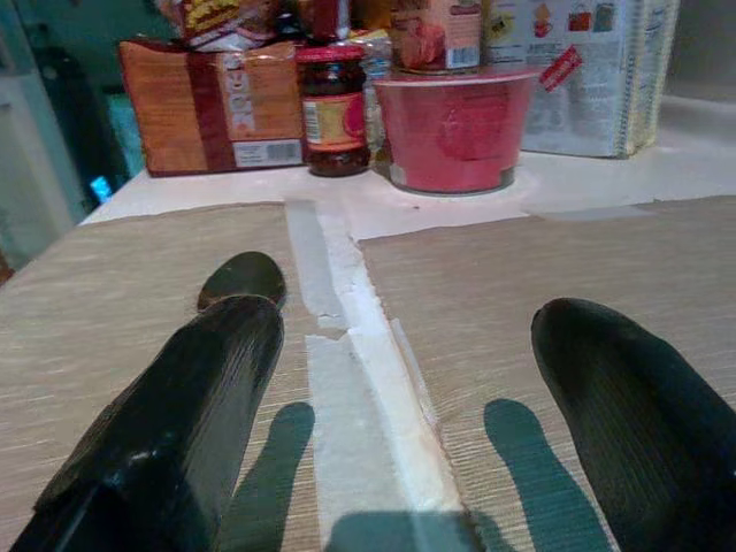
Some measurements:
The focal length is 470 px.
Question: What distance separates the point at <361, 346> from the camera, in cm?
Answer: 18.8

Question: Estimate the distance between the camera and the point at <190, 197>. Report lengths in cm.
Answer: 39.6

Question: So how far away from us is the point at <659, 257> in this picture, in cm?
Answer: 23.6

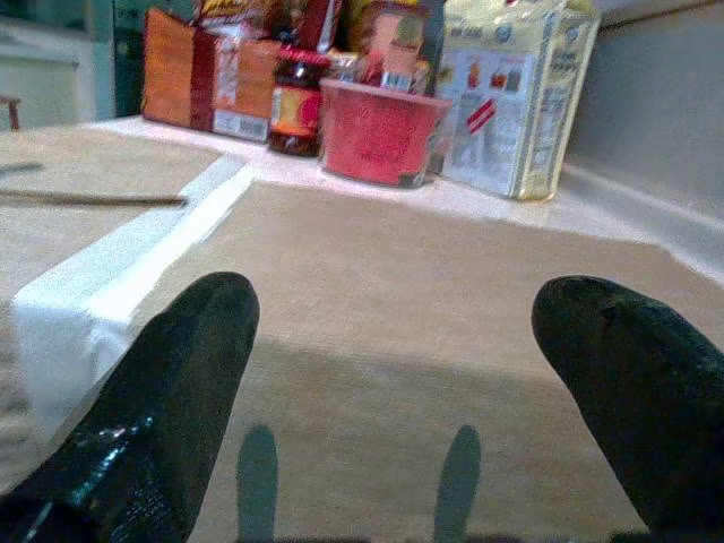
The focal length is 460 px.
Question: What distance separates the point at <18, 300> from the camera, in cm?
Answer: 15.0

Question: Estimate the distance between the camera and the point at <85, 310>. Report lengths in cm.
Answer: 15.2

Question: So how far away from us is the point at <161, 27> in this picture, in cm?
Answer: 50.6

